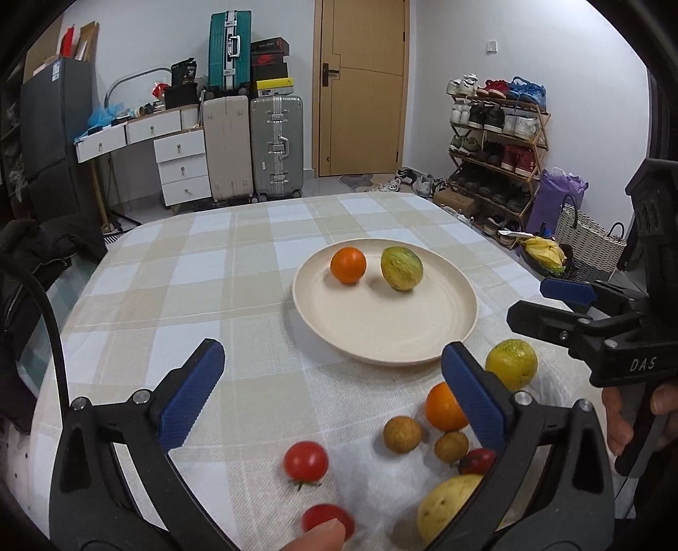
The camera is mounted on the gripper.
(1) the large yellow fruit @ (512,360) or the cream plate @ (373,322) nearer to camera
Solution: large yellow fruit
(2) I'm wondering whether the green-yellow fruit @ (401,266) is less wide than 10 centimeters. (Y/N)
Solution: Y
(3) Who's farther from the camera here, the cherry tomato @ (476,462) or the green-yellow fruit @ (401,266)?
Solution: green-yellow fruit
